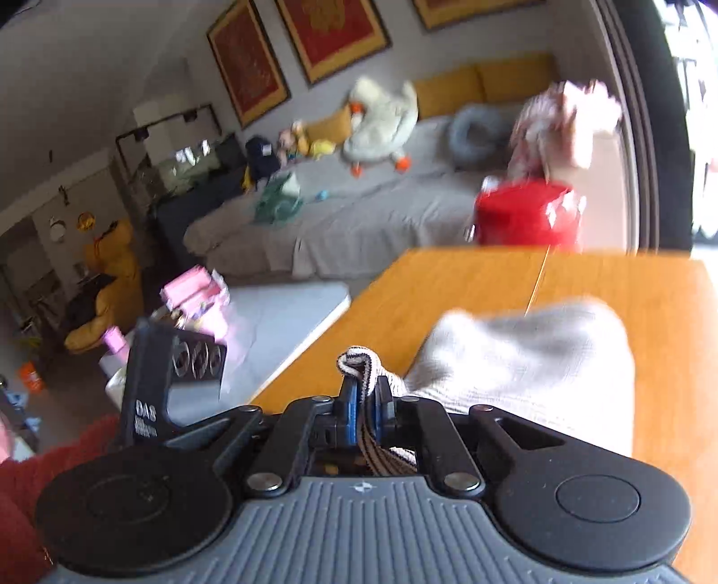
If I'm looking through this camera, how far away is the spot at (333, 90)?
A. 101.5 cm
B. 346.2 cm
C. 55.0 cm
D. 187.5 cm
D.
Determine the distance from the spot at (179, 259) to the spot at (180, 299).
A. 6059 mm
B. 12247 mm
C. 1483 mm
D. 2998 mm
C.
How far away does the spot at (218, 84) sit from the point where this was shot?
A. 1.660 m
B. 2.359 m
B.
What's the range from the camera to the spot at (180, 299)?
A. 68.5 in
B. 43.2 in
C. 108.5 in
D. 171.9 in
B.
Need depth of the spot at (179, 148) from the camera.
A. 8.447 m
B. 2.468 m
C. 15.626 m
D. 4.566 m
B.
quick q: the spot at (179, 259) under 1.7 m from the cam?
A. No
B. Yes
A.
